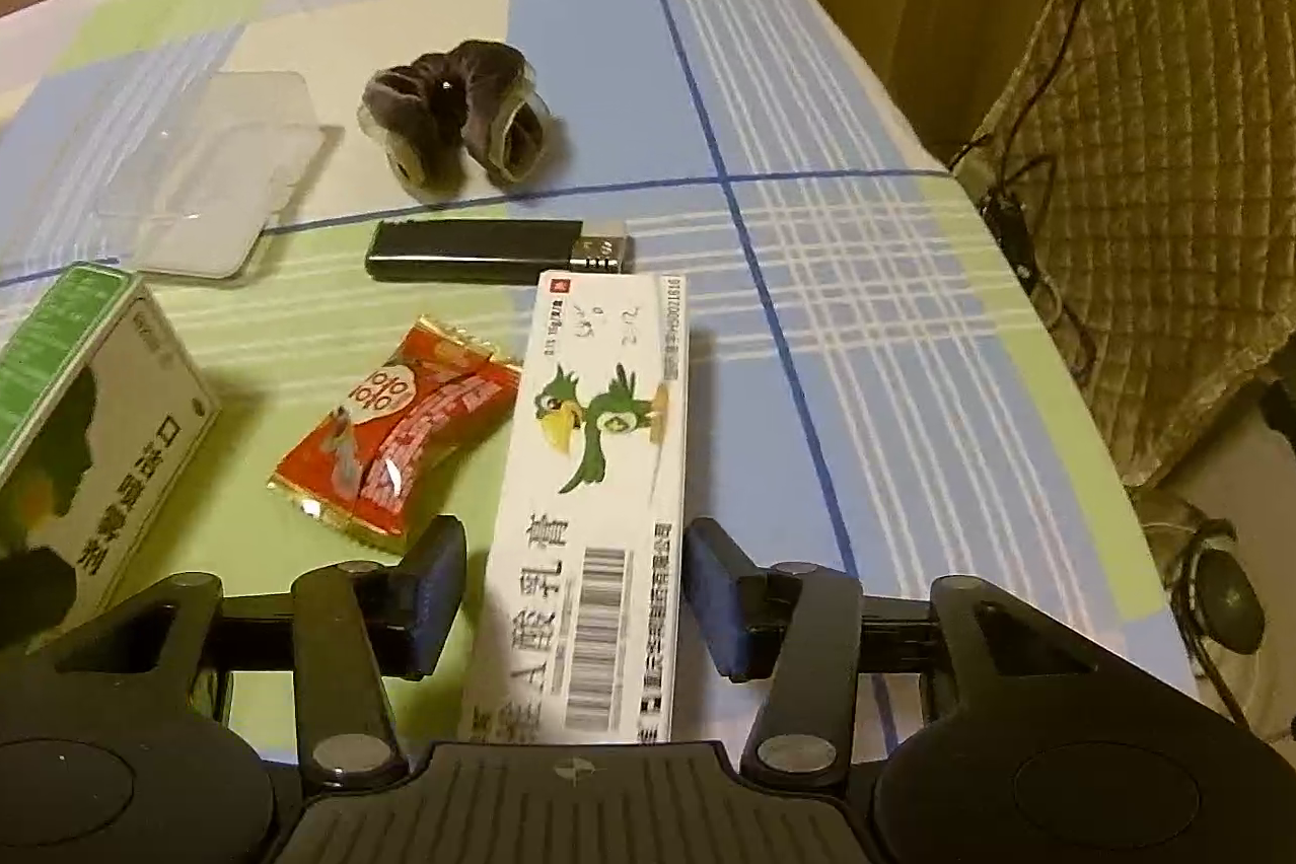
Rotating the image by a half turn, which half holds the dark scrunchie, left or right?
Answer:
Right.
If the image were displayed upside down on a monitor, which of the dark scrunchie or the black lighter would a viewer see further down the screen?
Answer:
The dark scrunchie.
